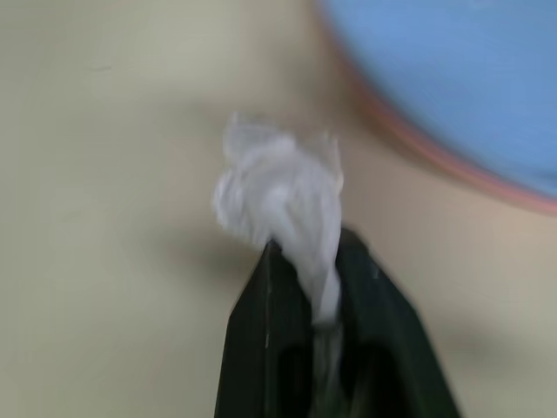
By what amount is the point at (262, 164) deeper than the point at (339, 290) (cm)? ~2.2 cm.
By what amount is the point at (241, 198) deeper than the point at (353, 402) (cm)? ~2.4 cm.
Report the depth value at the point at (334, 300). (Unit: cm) ~6.4 cm.
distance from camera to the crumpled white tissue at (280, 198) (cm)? ~7.6 cm.
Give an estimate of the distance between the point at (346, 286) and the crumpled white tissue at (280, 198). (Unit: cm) ~2.4 cm.
